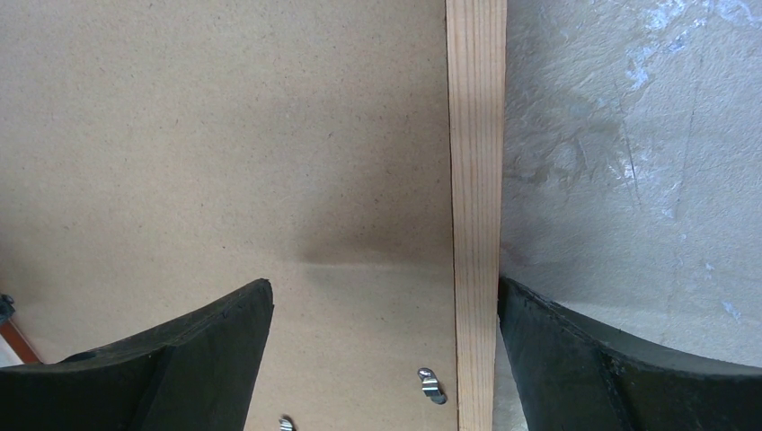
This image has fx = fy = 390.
With the gripper as reference, the small metal clip at (429, 382) sits to the right.
The small metal clip at (429, 382) has a depth from the camera of 0.179 meters.
